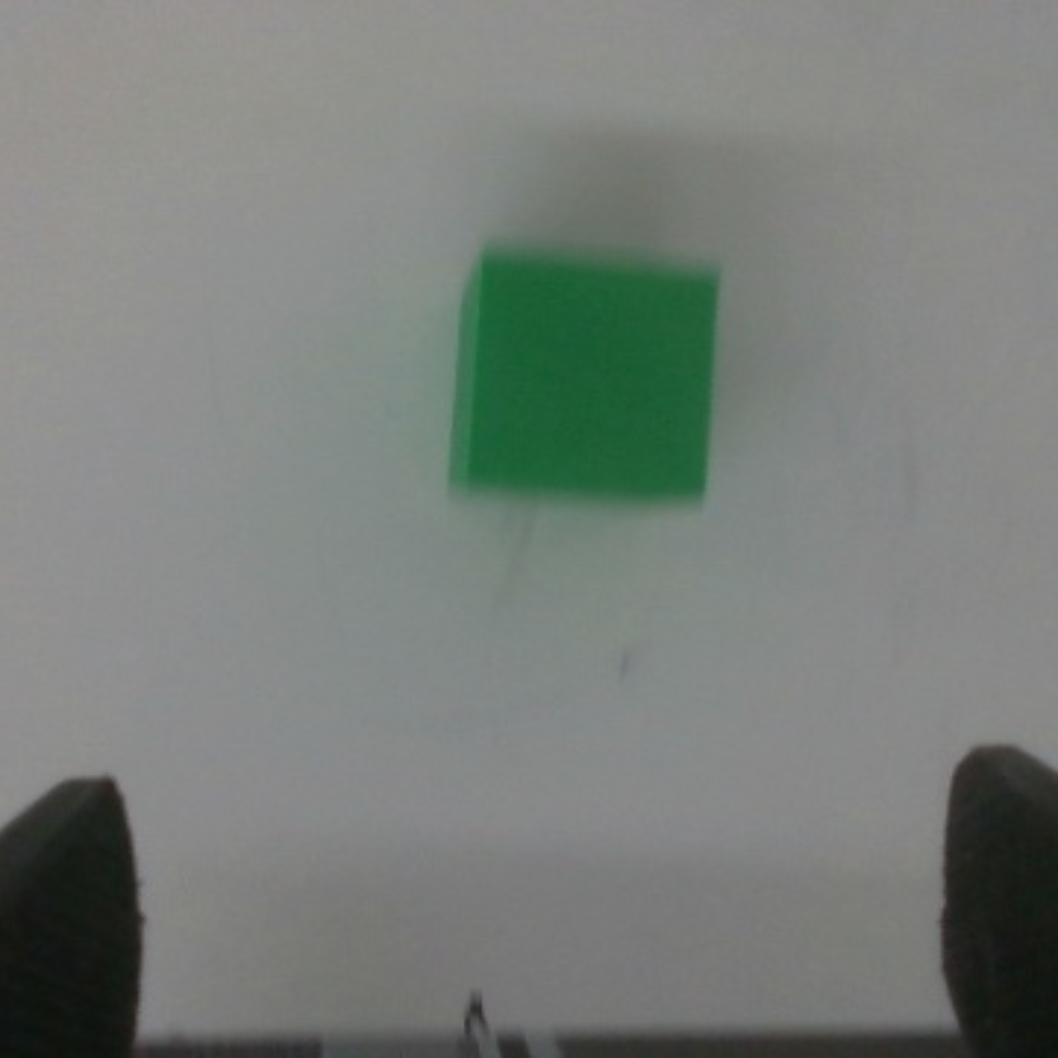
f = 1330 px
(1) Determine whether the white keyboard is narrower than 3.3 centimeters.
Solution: There isn't a white keyboard in this view.
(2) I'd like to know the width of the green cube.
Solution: Around 5.2 centimeters across.
